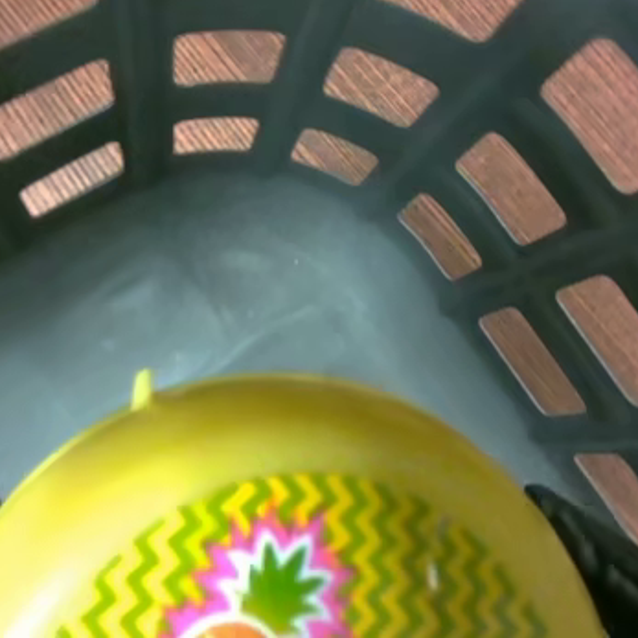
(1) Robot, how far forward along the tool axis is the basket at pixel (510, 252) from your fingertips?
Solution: 0.034 metres in the pointing direction.
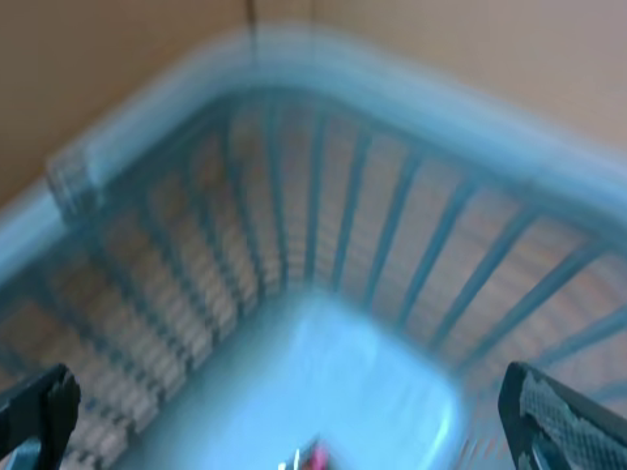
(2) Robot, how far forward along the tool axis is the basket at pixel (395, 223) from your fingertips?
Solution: 0.206 metres in the pointing direction.
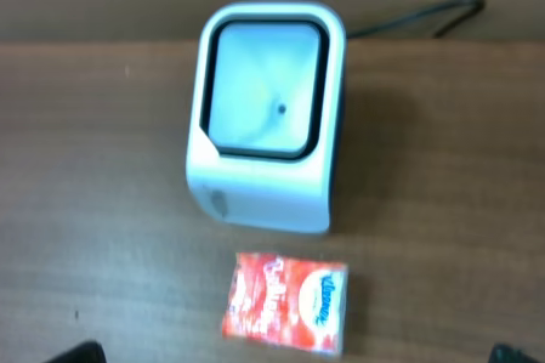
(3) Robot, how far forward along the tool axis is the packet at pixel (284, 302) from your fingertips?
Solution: 0.117 metres in the pointing direction.
